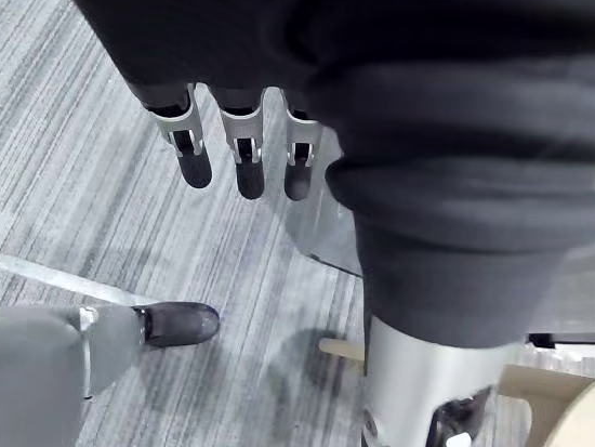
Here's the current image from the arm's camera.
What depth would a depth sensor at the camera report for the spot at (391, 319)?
7.6 centimetres
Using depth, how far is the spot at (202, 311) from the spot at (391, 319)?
49.4 centimetres
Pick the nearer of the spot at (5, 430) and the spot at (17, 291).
the spot at (5, 430)
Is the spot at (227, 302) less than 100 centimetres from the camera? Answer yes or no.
yes
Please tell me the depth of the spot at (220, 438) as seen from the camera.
49.2 centimetres
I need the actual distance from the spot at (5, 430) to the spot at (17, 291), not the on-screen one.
43.7 centimetres
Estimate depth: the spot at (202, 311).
52.3 centimetres
